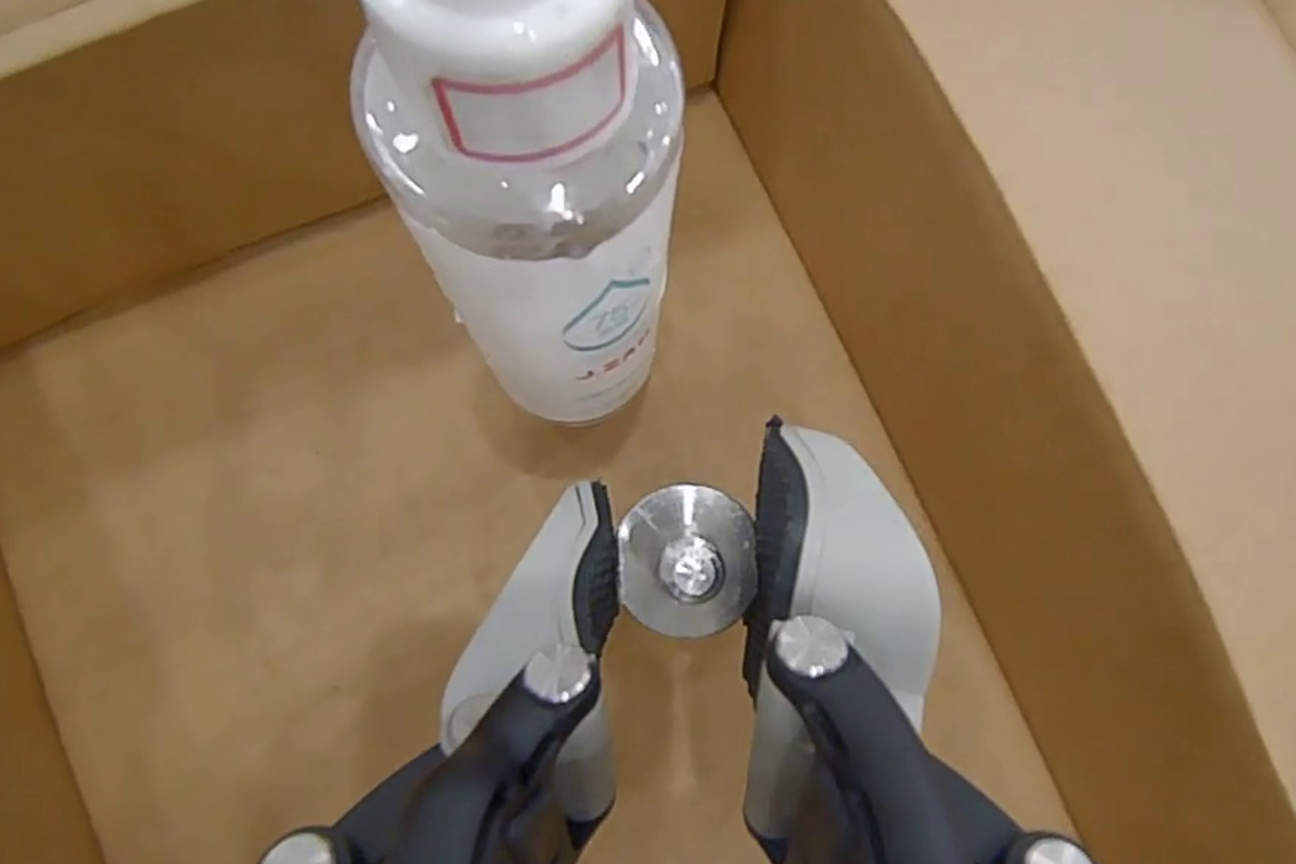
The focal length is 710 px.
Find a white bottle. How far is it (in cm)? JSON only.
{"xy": [514, 75], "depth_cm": 6.6}
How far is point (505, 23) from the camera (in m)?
0.062
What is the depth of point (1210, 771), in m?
0.126
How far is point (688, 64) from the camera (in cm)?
17.9
